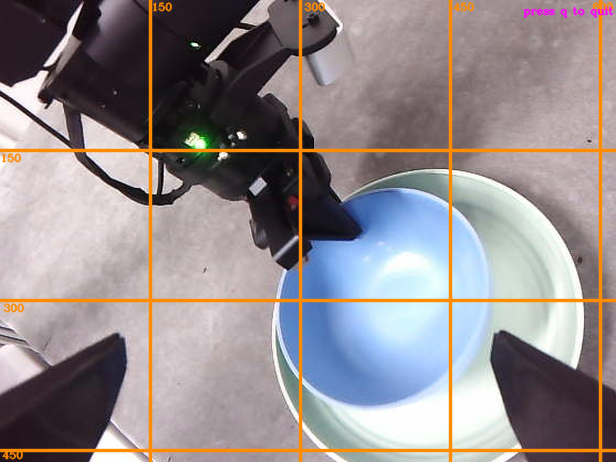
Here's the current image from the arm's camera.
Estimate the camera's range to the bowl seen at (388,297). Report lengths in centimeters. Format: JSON {"value_cm": 34.5}
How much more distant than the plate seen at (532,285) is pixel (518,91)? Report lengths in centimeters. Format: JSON {"value_cm": 5.8}
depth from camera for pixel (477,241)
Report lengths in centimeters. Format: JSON {"value_cm": 27.0}
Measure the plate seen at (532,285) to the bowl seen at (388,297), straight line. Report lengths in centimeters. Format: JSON {"value_cm": 9.1}
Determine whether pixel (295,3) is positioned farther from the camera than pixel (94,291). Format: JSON {"value": false}
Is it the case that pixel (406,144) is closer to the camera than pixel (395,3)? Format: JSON {"value": true}
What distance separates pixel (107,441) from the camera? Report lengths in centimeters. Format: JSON {"value_cm": 42.8}
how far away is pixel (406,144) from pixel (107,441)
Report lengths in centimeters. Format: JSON {"value_cm": 35.4}
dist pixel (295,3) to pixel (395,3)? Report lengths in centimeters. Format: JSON {"value_cm": 25.5}
